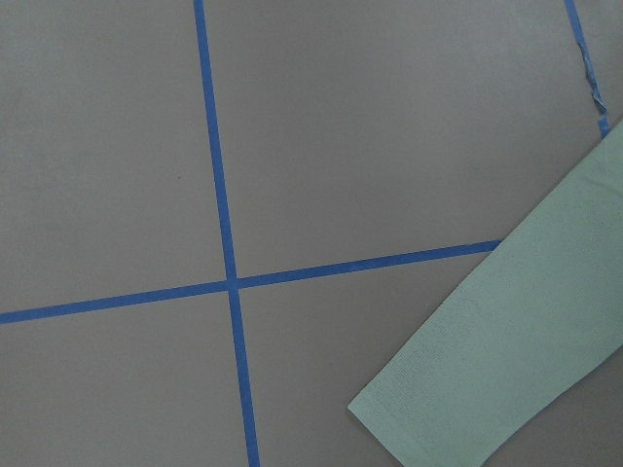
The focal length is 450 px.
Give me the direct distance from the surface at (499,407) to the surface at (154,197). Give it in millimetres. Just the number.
387
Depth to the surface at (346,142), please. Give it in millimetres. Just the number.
460
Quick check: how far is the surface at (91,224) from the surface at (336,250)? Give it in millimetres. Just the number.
240
